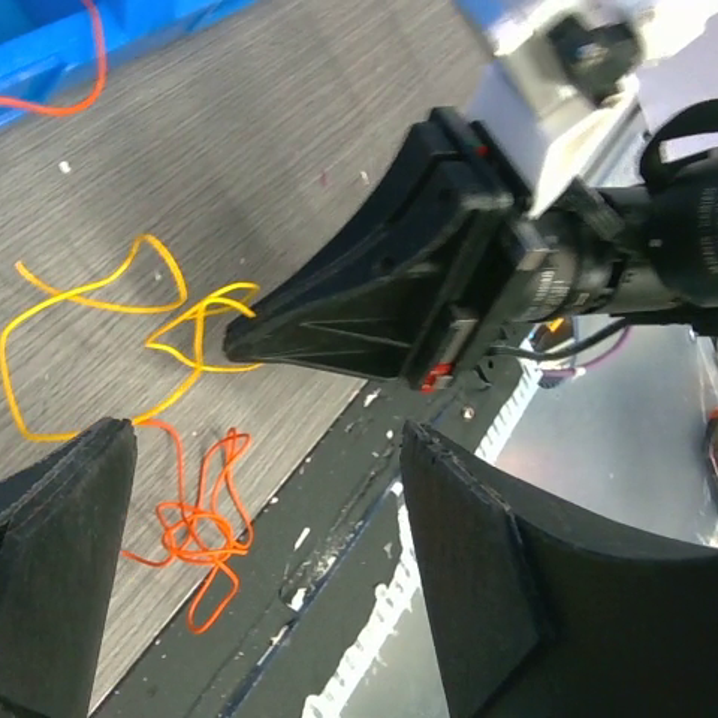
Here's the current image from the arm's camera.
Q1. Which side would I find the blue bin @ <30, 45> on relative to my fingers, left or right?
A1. Left

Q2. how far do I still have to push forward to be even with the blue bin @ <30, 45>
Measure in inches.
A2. About 4.9 in

